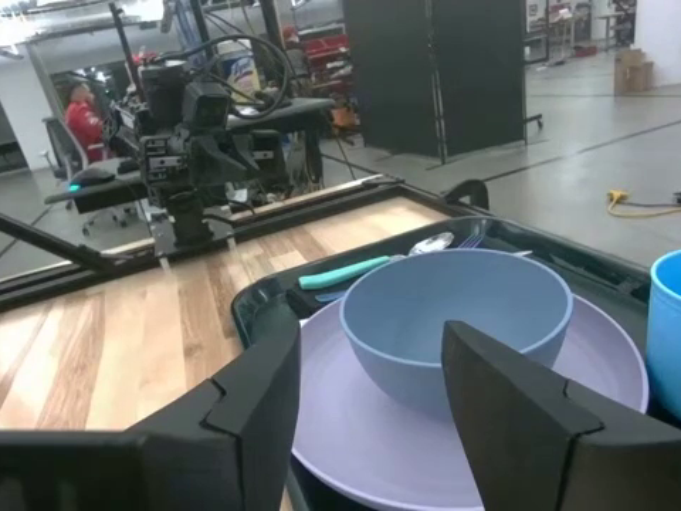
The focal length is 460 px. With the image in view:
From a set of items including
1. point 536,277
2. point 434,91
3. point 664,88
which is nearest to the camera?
point 536,277

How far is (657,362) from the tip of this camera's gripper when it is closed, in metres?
0.247

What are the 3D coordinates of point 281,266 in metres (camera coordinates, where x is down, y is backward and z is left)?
(0.014, -0.611, 0.079)

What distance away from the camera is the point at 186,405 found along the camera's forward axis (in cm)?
6.4

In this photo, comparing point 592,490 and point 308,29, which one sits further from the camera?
point 308,29

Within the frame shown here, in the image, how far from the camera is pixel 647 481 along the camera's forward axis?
48mm

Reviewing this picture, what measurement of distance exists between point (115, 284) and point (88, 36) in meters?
4.379

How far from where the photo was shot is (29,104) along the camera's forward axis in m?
4.131

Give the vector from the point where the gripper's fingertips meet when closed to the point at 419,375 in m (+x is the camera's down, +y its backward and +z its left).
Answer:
(0.045, -0.139, -0.034)

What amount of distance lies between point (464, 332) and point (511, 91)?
4.289 meters

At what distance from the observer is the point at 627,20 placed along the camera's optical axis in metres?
4.864

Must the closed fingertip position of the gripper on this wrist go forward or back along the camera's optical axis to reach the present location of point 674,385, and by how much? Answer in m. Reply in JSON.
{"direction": "forward", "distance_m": 0.154}

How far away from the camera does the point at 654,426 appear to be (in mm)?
61

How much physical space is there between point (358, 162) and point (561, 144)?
1.737 metres

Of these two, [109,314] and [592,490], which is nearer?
[592,490]

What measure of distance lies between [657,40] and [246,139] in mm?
5334

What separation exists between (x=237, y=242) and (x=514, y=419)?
26.95 inches

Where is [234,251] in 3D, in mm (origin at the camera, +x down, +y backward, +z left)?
(-5, -692, 160)

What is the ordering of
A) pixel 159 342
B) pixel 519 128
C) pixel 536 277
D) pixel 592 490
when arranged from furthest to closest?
pixel 519 128 > pixel 159 342 > pixel 536 277 > pixel 592 490

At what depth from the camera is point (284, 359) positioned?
83 millimetres

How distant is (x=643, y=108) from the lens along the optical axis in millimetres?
4414

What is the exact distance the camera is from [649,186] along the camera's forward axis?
2788mm

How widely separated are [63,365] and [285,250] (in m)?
0.310

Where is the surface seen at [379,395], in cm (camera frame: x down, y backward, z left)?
(10.2, -33.5, -2.8)

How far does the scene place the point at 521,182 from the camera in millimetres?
3243

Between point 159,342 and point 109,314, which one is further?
point 109,314

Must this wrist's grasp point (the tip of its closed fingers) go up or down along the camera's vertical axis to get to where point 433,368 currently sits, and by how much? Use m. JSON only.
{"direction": "down", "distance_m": 0.040}
